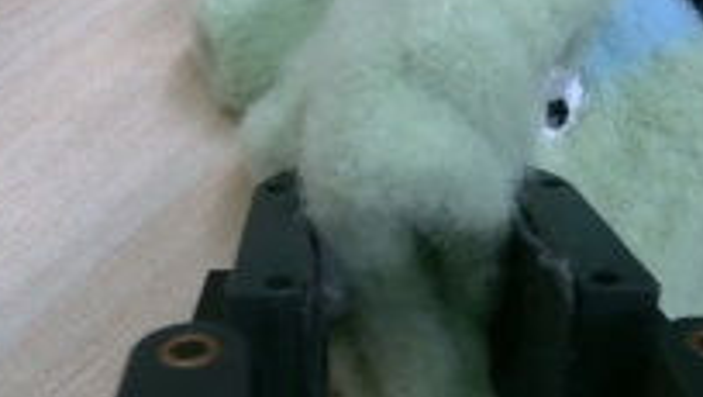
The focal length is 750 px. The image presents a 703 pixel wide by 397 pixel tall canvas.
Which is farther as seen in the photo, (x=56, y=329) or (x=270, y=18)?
(x=270, y=18)

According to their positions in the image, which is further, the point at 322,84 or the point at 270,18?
the point at 270,18

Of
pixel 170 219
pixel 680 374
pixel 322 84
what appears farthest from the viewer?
pixel 170 219

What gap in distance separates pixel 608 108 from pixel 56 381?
8.8 centimetres

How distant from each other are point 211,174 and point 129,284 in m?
0.02

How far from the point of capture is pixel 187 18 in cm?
12.7

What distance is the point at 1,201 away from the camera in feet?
0.34

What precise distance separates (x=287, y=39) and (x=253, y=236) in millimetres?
48

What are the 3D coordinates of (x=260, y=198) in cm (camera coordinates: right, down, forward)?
(-1.1, 0.0, 9.1)

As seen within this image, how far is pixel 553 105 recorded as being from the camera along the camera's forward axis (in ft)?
0.36

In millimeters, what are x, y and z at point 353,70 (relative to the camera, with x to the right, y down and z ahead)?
(0, -14, 84)

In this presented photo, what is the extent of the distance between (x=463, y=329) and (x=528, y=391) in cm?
1.1

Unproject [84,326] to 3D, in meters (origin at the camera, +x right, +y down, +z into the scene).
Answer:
(-0.036, 0.017, 0.101)

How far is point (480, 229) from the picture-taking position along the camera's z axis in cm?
8.3

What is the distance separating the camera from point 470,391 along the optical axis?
0.09 meters

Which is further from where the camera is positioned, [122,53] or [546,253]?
[122,53]

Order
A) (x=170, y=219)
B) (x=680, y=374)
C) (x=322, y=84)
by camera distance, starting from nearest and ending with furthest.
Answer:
(x=680, y=374)
(x=322, y=84)
(x=170, y=219)

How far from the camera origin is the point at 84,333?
101mm

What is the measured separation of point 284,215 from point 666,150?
62 millimetres

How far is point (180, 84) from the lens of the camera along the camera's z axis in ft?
0.40

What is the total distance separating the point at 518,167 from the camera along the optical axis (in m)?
0.09

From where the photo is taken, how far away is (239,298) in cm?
7.0
